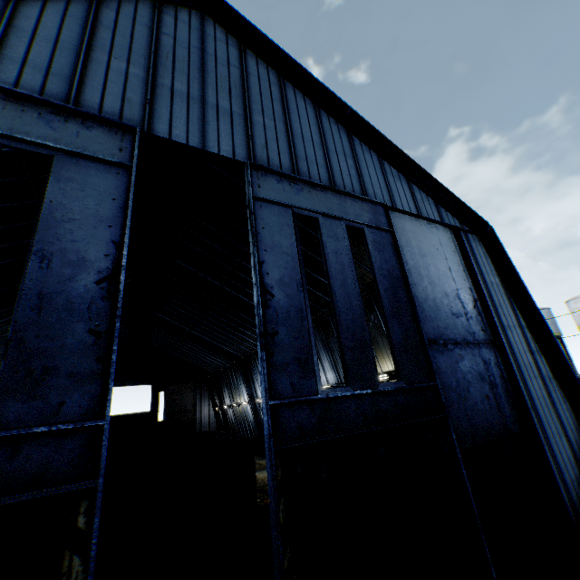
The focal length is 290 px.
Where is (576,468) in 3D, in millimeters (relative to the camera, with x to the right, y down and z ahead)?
(8817, 5502, 8914)

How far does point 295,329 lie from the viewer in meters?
5.86

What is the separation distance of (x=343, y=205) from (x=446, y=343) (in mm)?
4863

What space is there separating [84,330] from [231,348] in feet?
101

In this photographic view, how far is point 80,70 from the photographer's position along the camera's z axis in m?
5.98

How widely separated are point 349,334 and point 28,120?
712cm

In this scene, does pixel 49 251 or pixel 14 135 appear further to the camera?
pixel 14 135

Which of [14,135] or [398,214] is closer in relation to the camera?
[14,135]

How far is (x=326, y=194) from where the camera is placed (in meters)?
7.99

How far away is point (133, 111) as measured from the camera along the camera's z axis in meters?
6.21

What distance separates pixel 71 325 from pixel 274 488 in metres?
3.87

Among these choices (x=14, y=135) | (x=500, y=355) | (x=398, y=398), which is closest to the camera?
(x=14, y=135)

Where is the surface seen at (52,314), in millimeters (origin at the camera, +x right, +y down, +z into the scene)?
(-3336, 349, 4066)

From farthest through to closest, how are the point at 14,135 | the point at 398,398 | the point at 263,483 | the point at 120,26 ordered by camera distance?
the point at 263,483 > the point at 120,26 > the point at 398,398 > the point at 14,135

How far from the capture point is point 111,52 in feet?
21.5

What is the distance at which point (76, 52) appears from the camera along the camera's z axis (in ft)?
20.0

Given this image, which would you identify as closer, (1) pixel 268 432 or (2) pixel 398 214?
(1) pixel 268 432

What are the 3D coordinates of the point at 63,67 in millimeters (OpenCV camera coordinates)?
(-4541, -4468, 5824)

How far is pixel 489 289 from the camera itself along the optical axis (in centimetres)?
1066

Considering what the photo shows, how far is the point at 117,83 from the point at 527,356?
14340mm

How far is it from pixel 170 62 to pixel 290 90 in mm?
3774

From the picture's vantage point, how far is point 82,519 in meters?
3.46

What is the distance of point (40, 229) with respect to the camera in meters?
4.40
